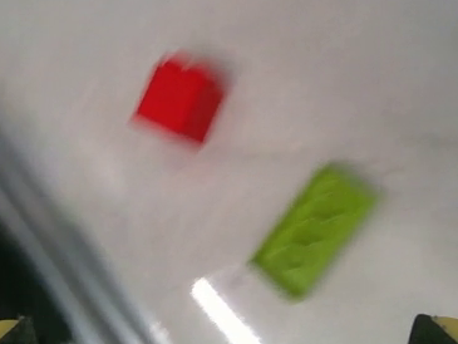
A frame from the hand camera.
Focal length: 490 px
> Two claims: the red brick located at (178,98) is to the left of the lime brick located at (314,230), or the red brick located at (178,98) is to the right of the lime brick located at (314,230), from the camera's view. Which direction appears in the false claim: right or left?
right
> If y grows downward from the top of the photo, does the red brick located at (178,98) have a bigger y than the lime brick located at (314,230)?
no
> Which way should the gripper drift, left or right, to bump into the lime brick located at (314,230)?
right
> Were the photo printed and hung upside down on a wall, which of the red brick located at (178,98) or the lime brick located at (314,230) would be seen nearer the floor?
the red brick
